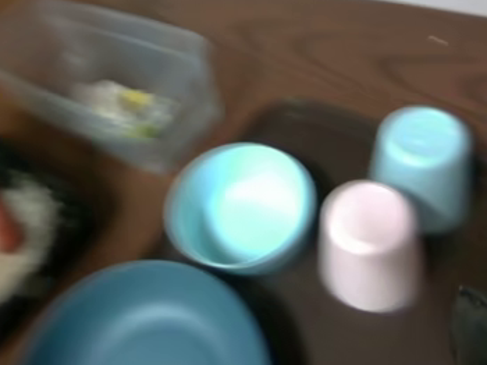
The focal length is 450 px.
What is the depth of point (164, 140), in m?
0.452
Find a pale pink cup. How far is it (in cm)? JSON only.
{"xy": [369, 251], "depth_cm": 28.5}
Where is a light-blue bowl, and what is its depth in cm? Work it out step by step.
Pixel: (240, 209)
Edge pixels: (175, 185), (308, 229)
Size in pixels = sqrt((308 - 175)^2 + (229 - 185)^2) = 140 px
True size ≈ 12.4 cm
Depth = focal length * true size / size in pixels = 450 * 12.4 / 140 = 39.9 cm
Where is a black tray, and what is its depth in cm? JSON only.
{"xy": [362, 362], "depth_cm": 32.3}
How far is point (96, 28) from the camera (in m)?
0.567
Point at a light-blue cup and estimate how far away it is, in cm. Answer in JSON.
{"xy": [422, 160], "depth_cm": 31.2}
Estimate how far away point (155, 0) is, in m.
0.708
